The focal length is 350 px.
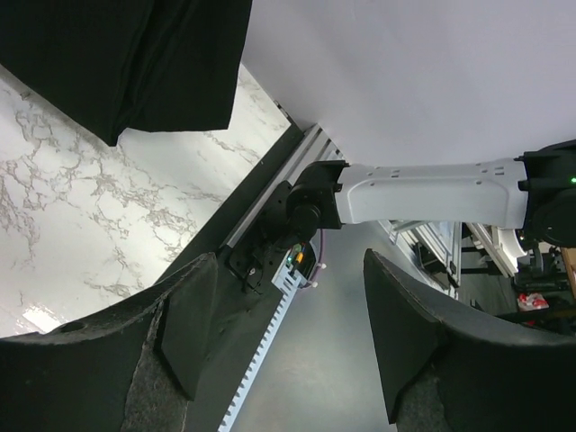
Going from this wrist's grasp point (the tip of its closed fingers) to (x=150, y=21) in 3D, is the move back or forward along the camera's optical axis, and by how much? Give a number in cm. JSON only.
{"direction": "forward", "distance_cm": 15.5}

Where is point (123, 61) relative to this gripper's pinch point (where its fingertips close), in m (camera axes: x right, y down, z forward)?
(-0.150, -0.158, 0.165)

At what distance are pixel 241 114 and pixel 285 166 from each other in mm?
115

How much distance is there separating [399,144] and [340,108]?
13.9 centimetres

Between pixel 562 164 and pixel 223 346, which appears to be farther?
pixel 223 346

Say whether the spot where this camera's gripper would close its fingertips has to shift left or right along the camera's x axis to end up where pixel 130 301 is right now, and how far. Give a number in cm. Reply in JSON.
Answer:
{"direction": "left", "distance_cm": 4.3}

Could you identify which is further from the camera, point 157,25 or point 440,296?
point 157,25

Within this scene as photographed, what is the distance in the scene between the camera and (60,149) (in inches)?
14.41

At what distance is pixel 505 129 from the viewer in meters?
0.62

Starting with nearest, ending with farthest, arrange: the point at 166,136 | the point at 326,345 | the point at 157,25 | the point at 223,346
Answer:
the point at 157,25 → the point at 223,346 → the point at 166,136 → the point at 326,345

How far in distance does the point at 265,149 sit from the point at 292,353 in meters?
0.33

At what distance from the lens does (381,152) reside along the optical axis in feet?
2.42

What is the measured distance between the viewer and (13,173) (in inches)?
12.97

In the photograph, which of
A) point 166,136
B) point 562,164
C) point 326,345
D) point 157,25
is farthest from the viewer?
point 326,345

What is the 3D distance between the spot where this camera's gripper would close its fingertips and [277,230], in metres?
0.34

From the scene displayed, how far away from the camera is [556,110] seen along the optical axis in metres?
0.57

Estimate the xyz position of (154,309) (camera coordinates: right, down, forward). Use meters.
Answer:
(-0.035, 0.023, 0.088)

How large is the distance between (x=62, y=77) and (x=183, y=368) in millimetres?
338

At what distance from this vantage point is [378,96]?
2.174 ft

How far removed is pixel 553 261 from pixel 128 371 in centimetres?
420.3

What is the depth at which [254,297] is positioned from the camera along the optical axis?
1.535 feet

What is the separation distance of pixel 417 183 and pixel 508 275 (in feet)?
3.68

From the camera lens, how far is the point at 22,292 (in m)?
0.30

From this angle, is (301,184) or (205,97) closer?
(205,97)

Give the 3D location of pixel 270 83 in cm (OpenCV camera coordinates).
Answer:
(-4.5, -26.5, 69.6)

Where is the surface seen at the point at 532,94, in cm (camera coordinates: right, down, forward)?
(39.4, -20.1, 57.4)

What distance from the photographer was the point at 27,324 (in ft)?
0.98
